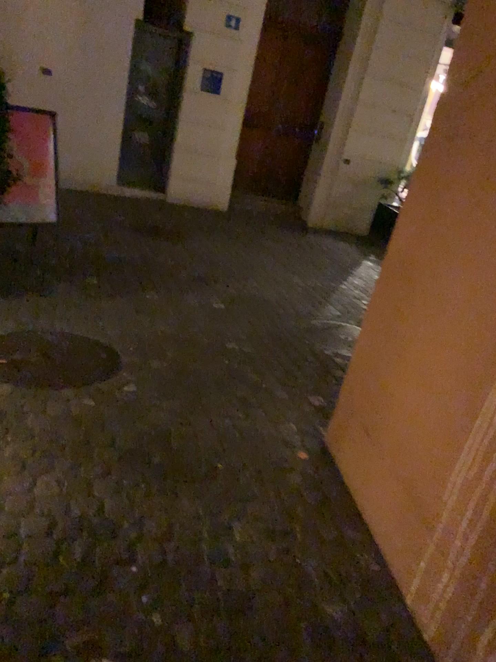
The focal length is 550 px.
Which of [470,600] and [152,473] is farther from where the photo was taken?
[152,473]

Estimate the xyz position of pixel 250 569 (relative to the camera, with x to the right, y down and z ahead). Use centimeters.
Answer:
(1, 79, 178)

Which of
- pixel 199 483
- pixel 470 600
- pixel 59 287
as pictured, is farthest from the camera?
pixel 59 287

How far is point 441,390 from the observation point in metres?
1.74

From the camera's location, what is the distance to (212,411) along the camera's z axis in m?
2.65

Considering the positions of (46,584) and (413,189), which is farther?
(413,189)

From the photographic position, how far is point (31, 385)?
253 cm

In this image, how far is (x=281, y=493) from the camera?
2168mm

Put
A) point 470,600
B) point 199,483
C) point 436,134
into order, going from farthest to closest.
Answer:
1. point 199,483
2. point 436,134
3. point 470,600

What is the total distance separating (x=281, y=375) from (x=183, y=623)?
1.78 m

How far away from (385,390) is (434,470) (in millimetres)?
433

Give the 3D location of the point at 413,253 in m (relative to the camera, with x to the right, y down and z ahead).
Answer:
(0.61, -0.26, 2.02)

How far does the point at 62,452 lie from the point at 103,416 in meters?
0.32

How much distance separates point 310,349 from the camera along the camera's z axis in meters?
3.69

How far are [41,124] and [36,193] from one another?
29.0 inches

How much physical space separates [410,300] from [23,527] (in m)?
1.52

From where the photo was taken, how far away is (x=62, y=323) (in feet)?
10.8

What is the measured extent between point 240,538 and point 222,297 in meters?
2.65

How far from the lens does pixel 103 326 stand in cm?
336

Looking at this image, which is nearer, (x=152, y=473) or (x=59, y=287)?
(x=152, y=473)

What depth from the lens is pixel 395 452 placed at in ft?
6.45

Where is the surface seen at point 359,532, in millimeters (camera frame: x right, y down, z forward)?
(419, 780, 2057)

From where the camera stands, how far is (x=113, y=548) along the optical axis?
1.74 m
